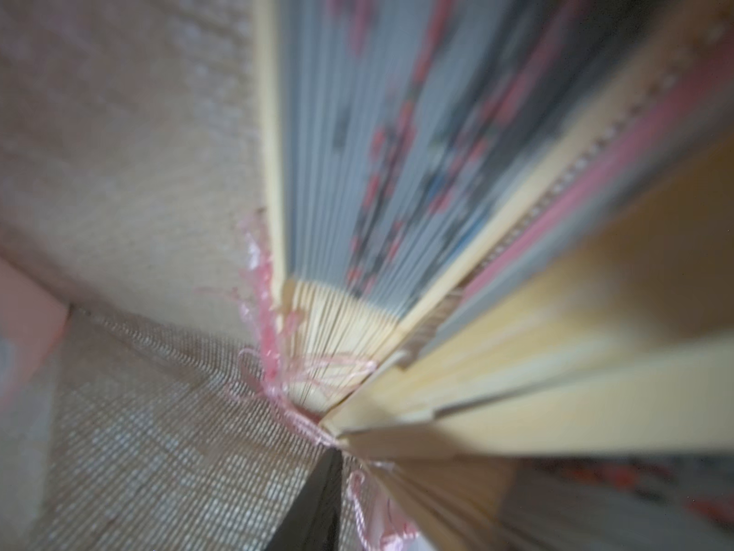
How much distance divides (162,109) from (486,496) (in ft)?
0.311

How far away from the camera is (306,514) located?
65 millimetres

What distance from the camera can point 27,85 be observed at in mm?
49

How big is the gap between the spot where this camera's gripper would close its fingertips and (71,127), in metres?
0.102

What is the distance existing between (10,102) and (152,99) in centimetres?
2.8

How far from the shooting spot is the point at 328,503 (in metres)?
0.071

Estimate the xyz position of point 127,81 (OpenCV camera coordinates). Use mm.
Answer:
(-36, -27, 46)

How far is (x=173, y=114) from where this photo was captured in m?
0.048

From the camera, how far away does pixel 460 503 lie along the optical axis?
0.073m

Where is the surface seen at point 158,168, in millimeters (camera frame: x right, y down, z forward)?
(-37, -17, 54)

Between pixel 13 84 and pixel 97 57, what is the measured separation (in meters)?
0.019

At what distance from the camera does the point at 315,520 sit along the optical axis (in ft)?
0.210

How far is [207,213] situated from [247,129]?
1.8 cm

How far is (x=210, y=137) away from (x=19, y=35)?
2.9 centimetres

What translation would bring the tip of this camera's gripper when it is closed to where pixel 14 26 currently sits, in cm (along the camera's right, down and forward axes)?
(-5.4, -8.6, -4.9)

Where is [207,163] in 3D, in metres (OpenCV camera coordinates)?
(-0.027, -0.017, 0.052)

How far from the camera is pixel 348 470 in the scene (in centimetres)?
17.6

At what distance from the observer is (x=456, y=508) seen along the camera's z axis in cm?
7.4

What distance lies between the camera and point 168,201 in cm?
5.8
